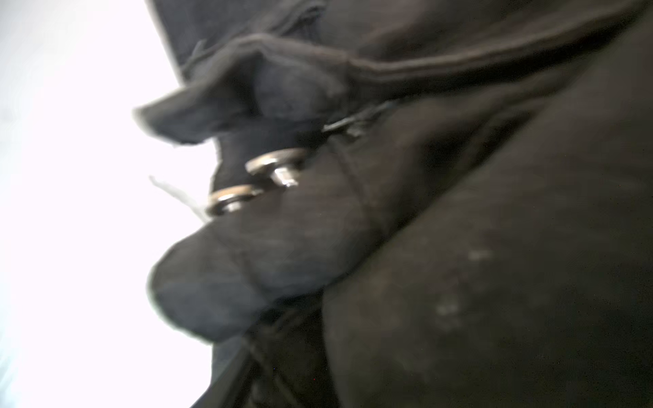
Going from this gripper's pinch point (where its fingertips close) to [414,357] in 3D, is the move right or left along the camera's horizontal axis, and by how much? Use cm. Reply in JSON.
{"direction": "right", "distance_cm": 2.0}

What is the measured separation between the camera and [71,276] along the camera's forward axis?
9.0cm

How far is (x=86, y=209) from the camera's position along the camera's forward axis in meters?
0.093

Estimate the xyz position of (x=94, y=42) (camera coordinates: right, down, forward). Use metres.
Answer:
(-0.097, -0.060, 0.093)

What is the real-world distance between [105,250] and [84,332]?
3.1 cm

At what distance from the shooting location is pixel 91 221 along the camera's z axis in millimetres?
93

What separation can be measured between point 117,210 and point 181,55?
0.223 ft

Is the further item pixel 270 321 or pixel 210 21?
pixel 210 21

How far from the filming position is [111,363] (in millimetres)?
92

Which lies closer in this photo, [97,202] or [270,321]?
[270,321]

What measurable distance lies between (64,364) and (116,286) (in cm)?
3.0

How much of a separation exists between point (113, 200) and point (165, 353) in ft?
0.210

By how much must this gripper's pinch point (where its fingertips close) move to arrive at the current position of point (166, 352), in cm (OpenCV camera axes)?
(-6.9, 1.1, 0.3)

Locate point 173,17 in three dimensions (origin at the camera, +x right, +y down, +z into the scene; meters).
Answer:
(-0.069, -0.074, 0.099)

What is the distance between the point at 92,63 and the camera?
9.3cm

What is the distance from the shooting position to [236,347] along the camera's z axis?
7.2 centimetres

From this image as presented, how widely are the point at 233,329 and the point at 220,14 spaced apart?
117 mm

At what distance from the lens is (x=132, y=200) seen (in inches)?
3.80

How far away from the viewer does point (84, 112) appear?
0.304ft

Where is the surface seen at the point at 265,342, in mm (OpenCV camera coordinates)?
(-20, 40, 68)

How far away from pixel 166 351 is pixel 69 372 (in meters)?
0.032

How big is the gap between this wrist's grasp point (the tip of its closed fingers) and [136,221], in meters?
0.092

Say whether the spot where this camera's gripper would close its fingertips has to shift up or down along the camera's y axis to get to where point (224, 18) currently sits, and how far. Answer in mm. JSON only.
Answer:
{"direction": "up", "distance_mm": 123}

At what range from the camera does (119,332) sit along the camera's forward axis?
9.3 cm
